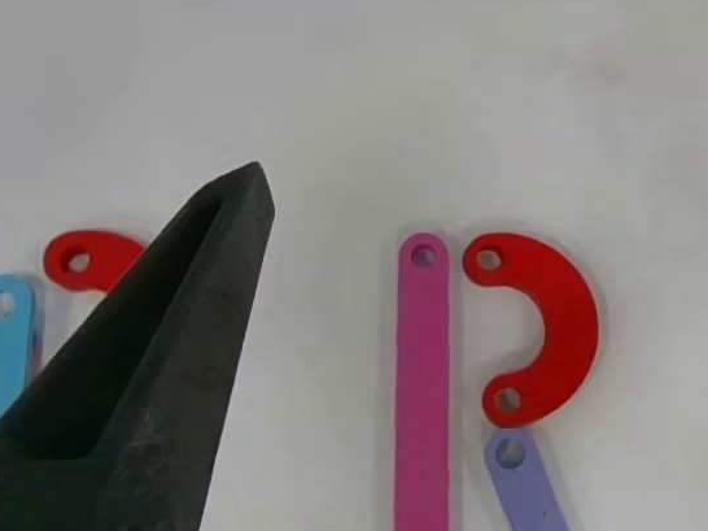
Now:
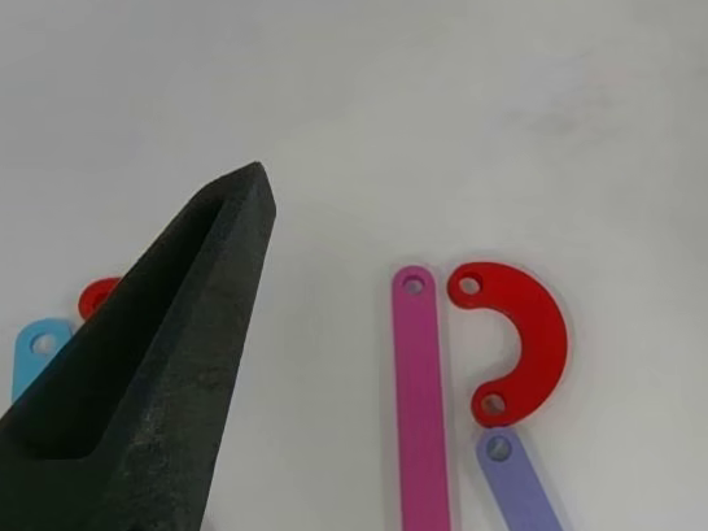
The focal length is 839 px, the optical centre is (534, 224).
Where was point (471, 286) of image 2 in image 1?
[490, 260]
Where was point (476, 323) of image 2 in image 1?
[494, 304]
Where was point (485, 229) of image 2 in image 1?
[510, 194]
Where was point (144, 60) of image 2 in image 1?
out of view
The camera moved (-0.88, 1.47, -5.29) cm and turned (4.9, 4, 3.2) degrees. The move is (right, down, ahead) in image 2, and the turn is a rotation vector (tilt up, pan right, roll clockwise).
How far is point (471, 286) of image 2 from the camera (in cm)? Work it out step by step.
In image 1: (490, 260)
Lens distortion: small
Without the rotation = (490, 260) rotated by (-4.9, -4, -3.2) degrees = (435, 337)
Disparity in y = 337 − 286 = 51 px
Pixels from centre = 337 − 224 = 113 px
Depth = (focal length × move down − pixels from centre × move ahead) / disparity = (839 × 1.47 − 113 × (-5.29)) / 51 = (1233.33 − (-597.77)) / 51 = 1831.1 / 51 = 35.9 cm
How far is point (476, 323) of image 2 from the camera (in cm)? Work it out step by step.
In image 1: (494, 304)
Lens distortion: small
Without the rotation = (494, 304) rotated by (-4.9, -4, -3.2) degrees = (441, 382)
Disparity in y = 382 − 323 = 59 px
Pixels from centre = 382 − 224 = 158 px
Depth = (focal length × move down − pixels from centre × move ahead) / disparity = (839 × 1.47 − 158 × (-5.29)) / 59 = (1233.33 − (-835.82)) / 59 = 2069.15 / 59 = 35.1 cm
